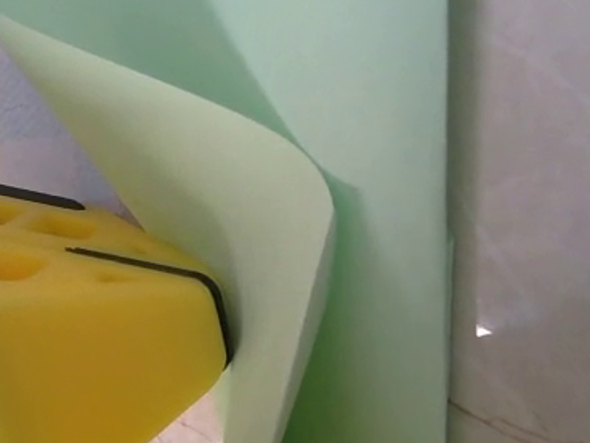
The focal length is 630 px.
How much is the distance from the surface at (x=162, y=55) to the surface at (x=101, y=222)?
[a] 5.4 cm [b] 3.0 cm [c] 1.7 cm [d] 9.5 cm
b

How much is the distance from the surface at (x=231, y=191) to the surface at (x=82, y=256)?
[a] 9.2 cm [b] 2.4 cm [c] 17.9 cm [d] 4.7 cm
b

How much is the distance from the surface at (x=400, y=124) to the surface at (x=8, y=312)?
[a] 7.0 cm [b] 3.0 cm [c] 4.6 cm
c

